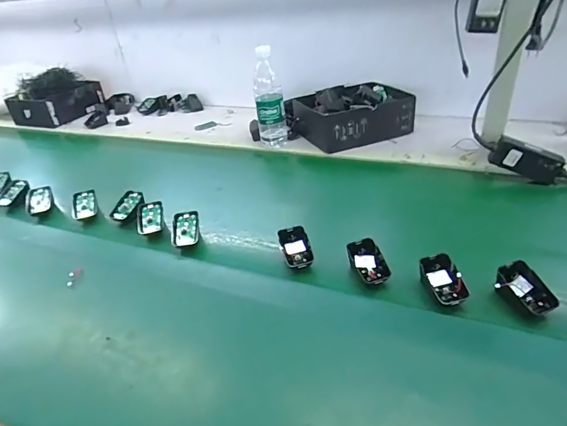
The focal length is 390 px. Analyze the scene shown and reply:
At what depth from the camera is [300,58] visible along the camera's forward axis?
111.7cm

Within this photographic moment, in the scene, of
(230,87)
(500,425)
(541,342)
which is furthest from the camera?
(230,87)

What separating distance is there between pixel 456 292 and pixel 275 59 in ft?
2.909

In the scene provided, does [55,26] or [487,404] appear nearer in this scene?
[487,404]

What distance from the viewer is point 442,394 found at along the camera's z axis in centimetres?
41.7

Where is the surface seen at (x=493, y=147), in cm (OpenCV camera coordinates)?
(38.0, -11.7, 70.5)

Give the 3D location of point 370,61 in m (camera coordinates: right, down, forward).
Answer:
(0.221, -0.382, 0.987)

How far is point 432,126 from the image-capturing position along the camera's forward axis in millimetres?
895

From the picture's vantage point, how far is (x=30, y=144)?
1.327 meters

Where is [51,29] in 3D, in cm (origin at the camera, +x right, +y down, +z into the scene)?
(-81.2, -64.2, 136.4)

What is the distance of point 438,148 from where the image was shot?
2.911 ft

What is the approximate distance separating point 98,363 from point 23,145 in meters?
1.198

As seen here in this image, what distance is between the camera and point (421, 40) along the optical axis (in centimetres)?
84.0

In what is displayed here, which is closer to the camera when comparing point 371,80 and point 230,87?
point 371,80

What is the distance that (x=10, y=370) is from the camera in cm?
49.6

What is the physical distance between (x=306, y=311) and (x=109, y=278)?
0.321 m

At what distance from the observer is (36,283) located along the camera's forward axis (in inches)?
24.29

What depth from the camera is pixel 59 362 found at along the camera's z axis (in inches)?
19.63

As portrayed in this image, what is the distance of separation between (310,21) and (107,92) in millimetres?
803

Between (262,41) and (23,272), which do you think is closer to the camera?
(23,272)

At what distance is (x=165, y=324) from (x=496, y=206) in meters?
0.649

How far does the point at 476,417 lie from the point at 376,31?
841 mm

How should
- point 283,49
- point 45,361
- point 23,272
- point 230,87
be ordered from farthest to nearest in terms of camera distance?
point 230,87 > point 283,49 > point 23,272 > point 45,361
